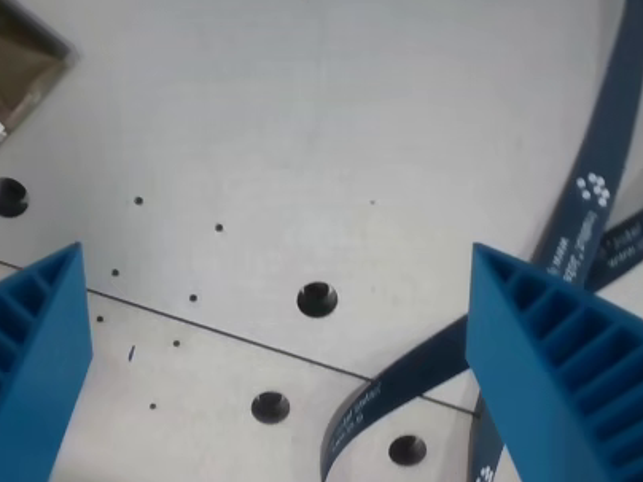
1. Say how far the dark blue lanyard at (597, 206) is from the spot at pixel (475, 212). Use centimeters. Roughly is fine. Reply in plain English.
The dark blue lanyard at (597, 206) and the spot at pixel (475, 212) sit about 5 centimeters from each other.
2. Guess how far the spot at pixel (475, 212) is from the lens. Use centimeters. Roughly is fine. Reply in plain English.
The spot at pixel (475, 212) is at a depth of 41 centimeters.
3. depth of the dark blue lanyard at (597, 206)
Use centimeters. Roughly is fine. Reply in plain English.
From where the picture was taken, the dark blue lanyard at (597, 206) is about 40 centimeters away.
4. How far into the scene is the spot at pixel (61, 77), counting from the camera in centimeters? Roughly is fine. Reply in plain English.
The range from the camera to the spot at pixel (61, 77) is 38 centimeters.
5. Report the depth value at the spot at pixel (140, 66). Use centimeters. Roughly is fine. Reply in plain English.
The distance from the camera to the spot at pixel (140, 66) is 38 centimeters.
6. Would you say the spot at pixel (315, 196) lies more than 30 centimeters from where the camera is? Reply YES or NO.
YES.
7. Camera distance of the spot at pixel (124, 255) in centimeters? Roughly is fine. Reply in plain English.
The depth at the spot at pixel (124, 255) is 41 centimeters.
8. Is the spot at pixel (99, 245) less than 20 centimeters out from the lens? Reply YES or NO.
NO.
